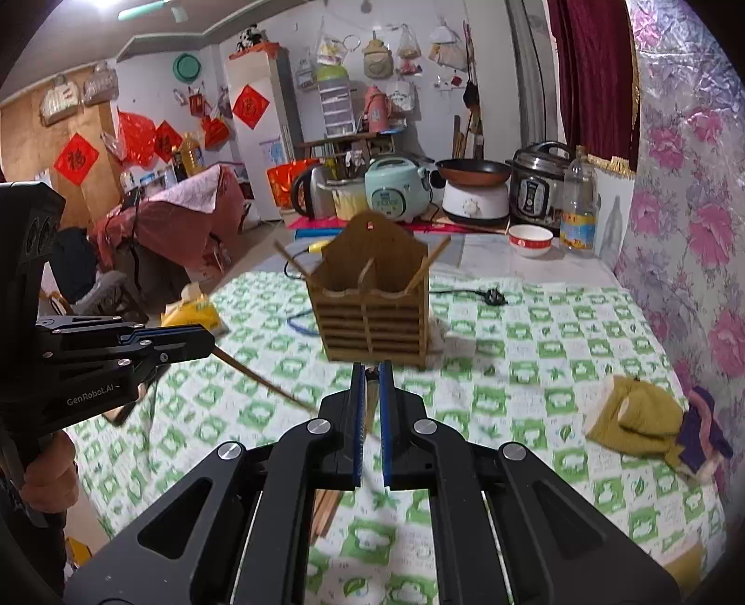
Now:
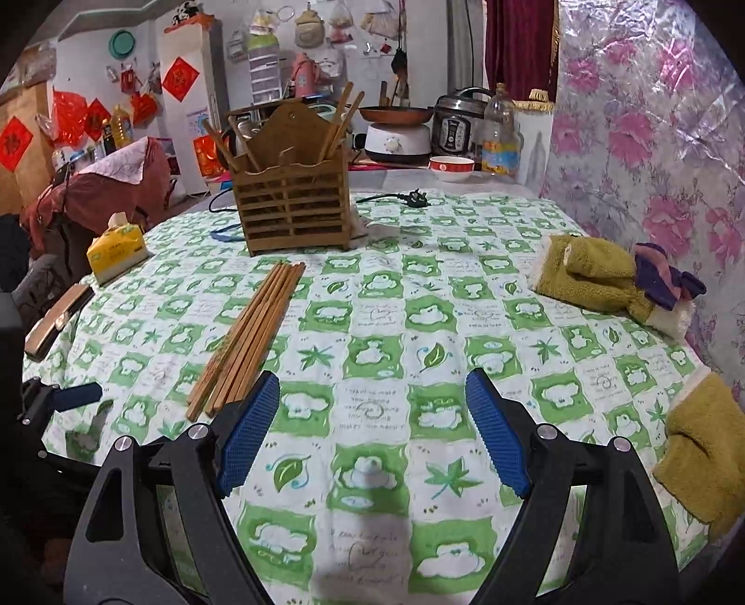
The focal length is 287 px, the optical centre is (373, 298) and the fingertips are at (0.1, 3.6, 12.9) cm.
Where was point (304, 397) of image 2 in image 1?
[372, 534]
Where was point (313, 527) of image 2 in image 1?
out of view
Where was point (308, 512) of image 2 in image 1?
out of view
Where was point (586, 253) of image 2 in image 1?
[640, 413]
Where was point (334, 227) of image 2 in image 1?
[412, 351]
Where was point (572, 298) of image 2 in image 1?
[617, 446]
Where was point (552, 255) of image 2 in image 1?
[610, 405]
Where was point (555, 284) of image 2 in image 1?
[605, 434]
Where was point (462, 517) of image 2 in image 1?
out of view
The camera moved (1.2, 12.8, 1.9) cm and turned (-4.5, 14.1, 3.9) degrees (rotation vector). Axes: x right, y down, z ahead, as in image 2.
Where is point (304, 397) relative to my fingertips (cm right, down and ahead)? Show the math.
Same point in image 1: (372, 534)
Lens distortion: too large to triangulate
Depth by eye ≈ 18.4 cm
Right of the camera ≈ -4.7 cm
Down from the camera ≈ 6.8 cm
Offset = (right, down, depth) − fingertips = (-4.7, 6.8, 18.4) − (0.1, 3.6, 12.9) = (-4.8, 3.2, 5.5) cm
Between the fingers? no
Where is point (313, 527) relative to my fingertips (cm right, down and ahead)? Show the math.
Same point in image 1: out of view, so can't triangulate
Depth by eye ≈ 11.0 cm
Right of the camera ≈ -3.1 cm
Down from the camera ≈ 11.8 cm
Offset = (right, down, depth) − fingertips = (-3.1, 11.8, 11.0) − (0.1, 3.6, 12.9) = (-3.2, 8.2, -1.9) cm
Between the fingers? no
